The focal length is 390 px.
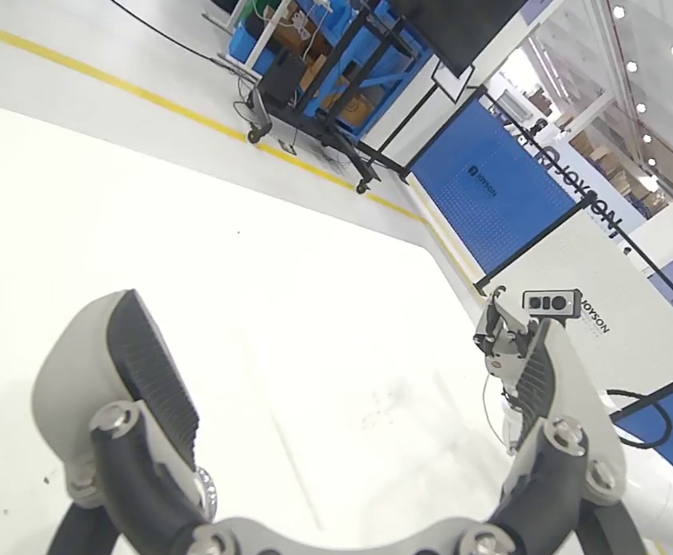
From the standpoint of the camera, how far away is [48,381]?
0.086 meters

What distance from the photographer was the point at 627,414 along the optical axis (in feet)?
8.412

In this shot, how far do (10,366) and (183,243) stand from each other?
20.3 cm

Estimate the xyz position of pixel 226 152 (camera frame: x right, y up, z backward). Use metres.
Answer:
(-0.592, 0.671, -2.125)

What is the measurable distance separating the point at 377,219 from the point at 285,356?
2.571m

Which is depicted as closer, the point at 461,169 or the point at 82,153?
the point at 82,153

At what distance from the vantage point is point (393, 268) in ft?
2.410

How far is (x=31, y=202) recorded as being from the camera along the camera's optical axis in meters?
0.330

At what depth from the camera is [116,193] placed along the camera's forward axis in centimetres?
40.2

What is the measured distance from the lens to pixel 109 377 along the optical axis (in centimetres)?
8.7

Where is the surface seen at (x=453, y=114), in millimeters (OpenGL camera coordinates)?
(1121, 1564, -3709)

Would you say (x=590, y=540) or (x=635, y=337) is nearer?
(x=590, y=540)

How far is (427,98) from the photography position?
3.185 meters

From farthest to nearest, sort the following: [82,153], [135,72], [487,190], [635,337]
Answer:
[487,190] → [635,337] → [135,72] → [82,153]

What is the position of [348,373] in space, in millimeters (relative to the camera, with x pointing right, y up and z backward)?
(14, -116, -460)

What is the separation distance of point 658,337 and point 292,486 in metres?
3.089

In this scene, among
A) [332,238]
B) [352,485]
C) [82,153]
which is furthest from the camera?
[332,238]

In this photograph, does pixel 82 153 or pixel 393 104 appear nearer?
pixel 82 153

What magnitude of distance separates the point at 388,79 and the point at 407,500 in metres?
3.203

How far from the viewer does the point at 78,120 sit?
5.043ft

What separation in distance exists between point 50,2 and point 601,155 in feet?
21.322

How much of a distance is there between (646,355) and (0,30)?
394.4cm

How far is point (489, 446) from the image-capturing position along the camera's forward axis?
1.892 feet
